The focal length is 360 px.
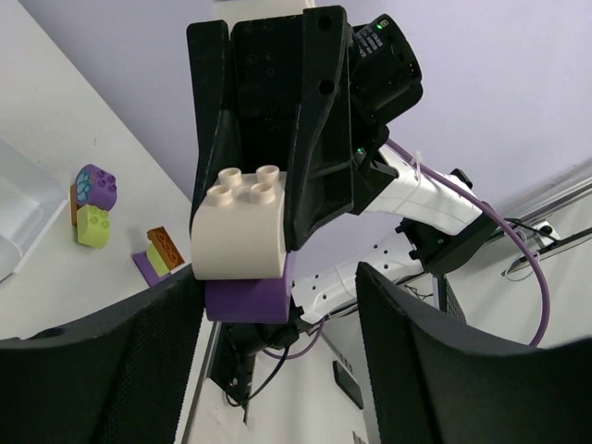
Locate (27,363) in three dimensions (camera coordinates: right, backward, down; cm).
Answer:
(-3.6, -4.8, 1.9)

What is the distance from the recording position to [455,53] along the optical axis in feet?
2.19

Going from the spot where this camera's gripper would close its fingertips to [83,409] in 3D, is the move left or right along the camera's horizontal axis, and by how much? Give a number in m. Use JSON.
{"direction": "left", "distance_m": 0.031}

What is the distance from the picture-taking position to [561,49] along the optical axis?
2.204ft

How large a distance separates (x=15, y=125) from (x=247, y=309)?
0.48 m

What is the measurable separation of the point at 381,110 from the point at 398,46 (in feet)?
0.17

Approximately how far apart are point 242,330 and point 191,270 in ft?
1.59

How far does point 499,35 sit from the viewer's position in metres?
0.66

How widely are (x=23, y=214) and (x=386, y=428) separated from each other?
0.44 m

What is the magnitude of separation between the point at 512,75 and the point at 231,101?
0.71 m

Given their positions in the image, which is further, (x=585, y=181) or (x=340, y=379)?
(x=340, y=379)

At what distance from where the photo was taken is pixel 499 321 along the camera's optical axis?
3.663 ft

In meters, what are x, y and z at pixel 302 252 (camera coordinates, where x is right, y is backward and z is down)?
(0.020, -0.887, 0.070)

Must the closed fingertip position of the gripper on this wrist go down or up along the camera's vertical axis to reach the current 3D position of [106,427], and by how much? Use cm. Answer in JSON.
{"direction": "down", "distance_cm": 2.3}

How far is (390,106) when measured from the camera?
289mm

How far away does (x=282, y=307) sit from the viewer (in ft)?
0.43

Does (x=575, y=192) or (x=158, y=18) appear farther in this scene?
(x=575, y=192)

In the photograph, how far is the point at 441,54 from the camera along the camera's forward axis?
2.192 feet

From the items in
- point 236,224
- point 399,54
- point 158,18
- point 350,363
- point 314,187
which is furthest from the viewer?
point 350,363

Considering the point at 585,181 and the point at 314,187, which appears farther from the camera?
the point at 585,181

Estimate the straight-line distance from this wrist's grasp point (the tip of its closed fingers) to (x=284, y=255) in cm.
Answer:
1.8

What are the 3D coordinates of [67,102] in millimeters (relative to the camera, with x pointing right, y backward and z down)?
(-359, -567, -193)

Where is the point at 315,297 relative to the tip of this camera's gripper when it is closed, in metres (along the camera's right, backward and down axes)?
(0.038, -0.395, 0.092)

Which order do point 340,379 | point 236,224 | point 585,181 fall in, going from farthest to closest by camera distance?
point 340,379 → point 585,181 → point 236,224

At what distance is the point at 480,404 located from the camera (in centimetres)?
5.6

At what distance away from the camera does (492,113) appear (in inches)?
28.61

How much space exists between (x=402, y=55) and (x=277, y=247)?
0.653 ft
